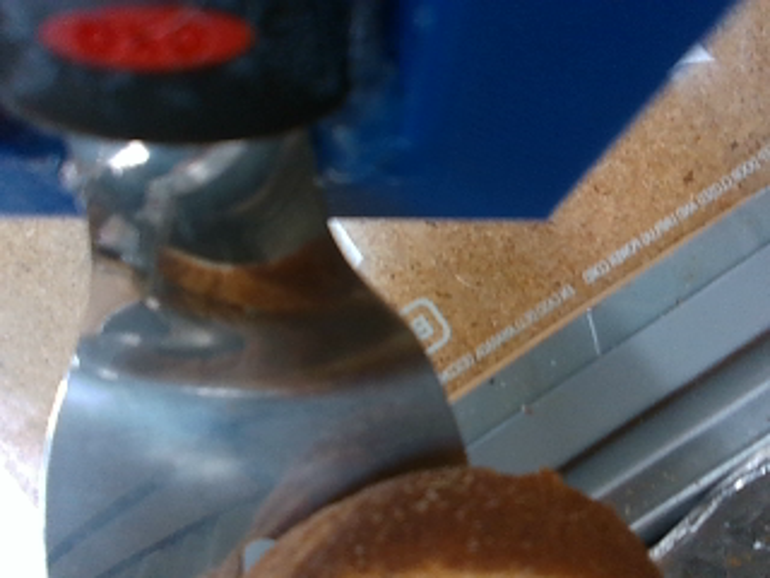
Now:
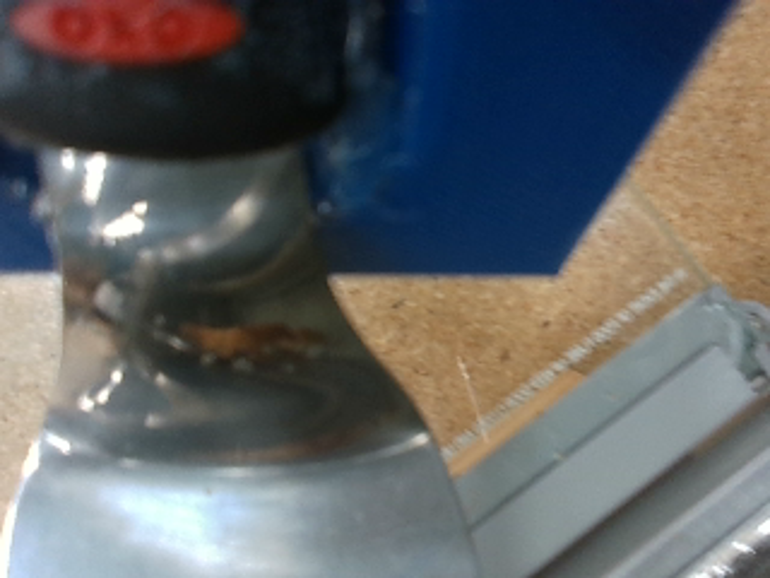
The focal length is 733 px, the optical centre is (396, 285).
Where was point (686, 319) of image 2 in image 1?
out of view
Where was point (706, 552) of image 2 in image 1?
out of view
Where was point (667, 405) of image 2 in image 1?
out of view
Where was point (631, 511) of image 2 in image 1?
out of view
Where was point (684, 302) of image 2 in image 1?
out of view
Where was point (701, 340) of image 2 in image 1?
out of view
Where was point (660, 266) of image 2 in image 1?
out of view
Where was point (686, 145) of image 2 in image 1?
out of view
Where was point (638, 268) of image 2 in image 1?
out of view
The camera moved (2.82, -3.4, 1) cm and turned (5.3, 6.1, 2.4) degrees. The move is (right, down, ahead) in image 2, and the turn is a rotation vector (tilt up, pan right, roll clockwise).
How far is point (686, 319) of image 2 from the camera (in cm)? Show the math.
Match in image 1: out of view, so can't triangulate
Depth ≈ 14.8 cm
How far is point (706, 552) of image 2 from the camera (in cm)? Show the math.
Match in image 1: out of view, so can't triangulate
Depth ≈ 13.3 cm
